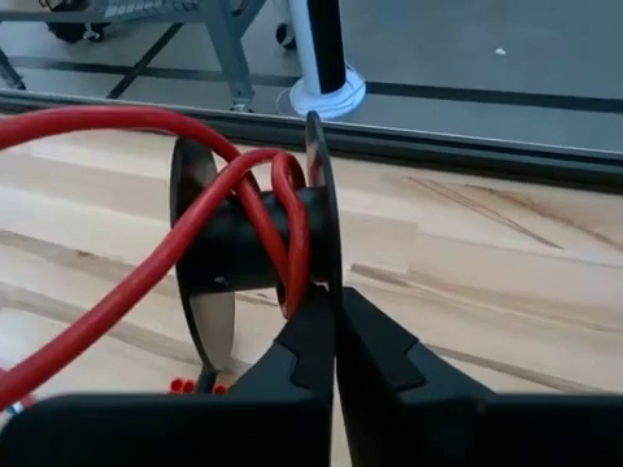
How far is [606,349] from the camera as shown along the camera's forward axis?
24.2cm

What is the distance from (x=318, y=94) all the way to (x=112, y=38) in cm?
132.2

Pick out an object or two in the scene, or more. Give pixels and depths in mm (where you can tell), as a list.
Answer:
- thin red wire (78, 118)
- small black spool (247, 239): 107 mm

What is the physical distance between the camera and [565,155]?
0.302 meters

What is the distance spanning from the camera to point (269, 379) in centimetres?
6.0

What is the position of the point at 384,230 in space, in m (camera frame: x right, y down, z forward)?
(0.054, -0.003, 0.311)

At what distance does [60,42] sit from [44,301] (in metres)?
2.486

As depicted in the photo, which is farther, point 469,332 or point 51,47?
point 51,47

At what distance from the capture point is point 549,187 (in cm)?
31.0

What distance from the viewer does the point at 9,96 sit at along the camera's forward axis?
1.574 ft

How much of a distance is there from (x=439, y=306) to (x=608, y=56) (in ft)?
5.902

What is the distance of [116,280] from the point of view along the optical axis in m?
0.323

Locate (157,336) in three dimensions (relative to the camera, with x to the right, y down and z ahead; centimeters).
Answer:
(-10.8, 7.2, 29.0)

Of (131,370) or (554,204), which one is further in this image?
(554,204)

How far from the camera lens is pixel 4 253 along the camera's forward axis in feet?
1.173

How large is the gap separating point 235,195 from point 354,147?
25.4cm

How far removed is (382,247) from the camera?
0.995ft

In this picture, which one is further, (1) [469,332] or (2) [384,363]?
(1) [469,332]
